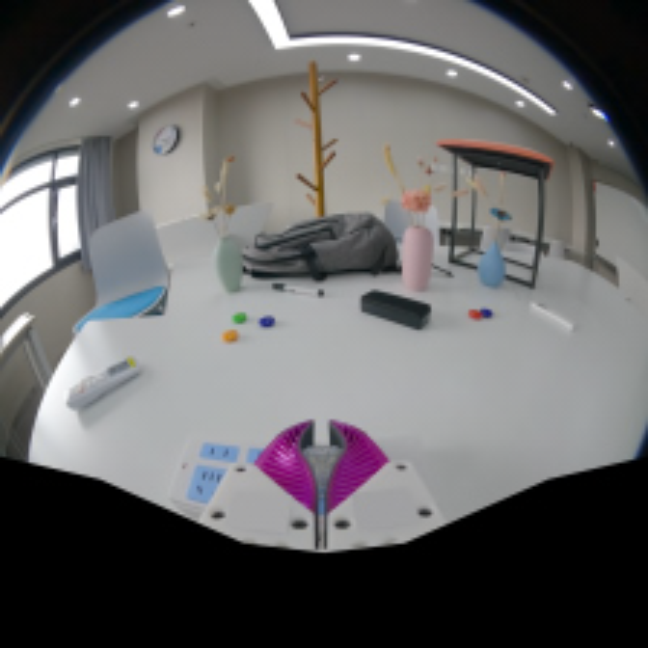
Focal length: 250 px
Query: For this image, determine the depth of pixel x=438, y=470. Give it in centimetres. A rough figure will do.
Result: I'd say 19 centimetres.
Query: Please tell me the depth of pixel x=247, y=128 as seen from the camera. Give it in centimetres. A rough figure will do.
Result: Approximately 210 centimetres.
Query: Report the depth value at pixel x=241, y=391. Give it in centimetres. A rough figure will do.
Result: About 31 centimetres.
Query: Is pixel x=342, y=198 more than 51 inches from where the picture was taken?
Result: yes
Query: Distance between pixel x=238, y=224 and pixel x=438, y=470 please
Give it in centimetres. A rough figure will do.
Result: Close to 164 centimetres.
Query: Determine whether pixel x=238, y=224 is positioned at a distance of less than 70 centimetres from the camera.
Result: no
